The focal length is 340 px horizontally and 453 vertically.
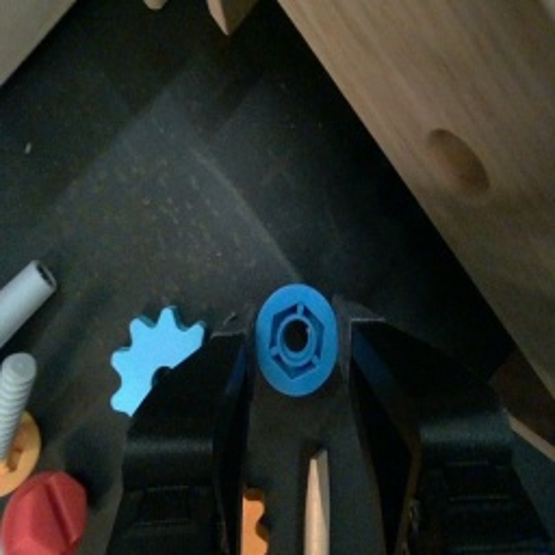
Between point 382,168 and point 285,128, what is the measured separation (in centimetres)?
4.9

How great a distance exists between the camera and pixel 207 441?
7.1 centimetres

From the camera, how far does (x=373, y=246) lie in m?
0.163

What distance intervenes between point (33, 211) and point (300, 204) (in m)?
0.133

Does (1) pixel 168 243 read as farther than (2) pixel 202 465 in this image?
Yes

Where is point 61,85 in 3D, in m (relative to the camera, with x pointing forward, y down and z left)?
(0.168, -0.072, 0.107)

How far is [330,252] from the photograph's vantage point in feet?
0.539

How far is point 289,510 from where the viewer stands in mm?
169

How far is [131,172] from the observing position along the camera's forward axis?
167 mm

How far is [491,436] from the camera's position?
0.070 metres

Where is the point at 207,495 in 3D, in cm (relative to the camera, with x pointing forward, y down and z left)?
(7.0, 3.4, 1.5)

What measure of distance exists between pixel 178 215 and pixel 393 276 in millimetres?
106

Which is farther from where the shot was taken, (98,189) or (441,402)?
(98,189)

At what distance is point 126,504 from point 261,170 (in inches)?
4.86

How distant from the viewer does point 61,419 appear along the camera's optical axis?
169mm

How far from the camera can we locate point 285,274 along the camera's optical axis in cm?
16.5

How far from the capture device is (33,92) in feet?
0.552

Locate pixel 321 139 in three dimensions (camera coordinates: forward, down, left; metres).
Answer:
(0.164, -0.050, -0.022)

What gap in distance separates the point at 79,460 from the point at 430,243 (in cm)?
19.1

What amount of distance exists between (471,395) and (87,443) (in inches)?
6.80

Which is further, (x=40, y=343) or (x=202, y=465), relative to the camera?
(x=40, y=343)
